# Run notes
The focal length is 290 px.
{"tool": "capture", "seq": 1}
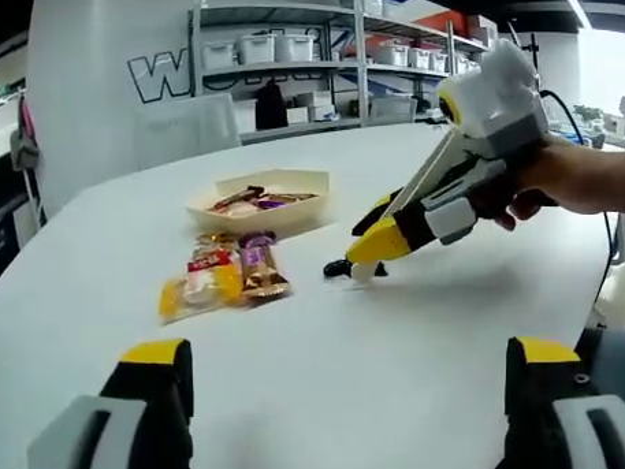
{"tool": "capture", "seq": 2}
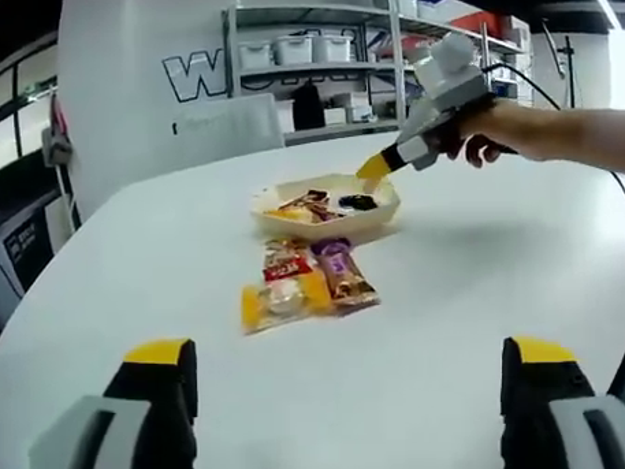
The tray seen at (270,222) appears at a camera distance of 0.358 m.
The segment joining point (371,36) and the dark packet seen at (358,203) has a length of 3.162 m.
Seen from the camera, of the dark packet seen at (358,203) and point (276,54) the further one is point (276,54).
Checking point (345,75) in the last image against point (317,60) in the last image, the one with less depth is point (317,60) in the last image.
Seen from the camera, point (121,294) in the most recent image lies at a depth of 0.284 m.
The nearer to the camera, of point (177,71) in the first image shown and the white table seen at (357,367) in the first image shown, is the white table seen at (357,367) in the first image shown.
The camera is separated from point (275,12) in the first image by 2.045 m.
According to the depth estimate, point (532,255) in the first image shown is 0.227 m from the camera.
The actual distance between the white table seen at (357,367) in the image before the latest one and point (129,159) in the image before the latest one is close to 2.748 m.
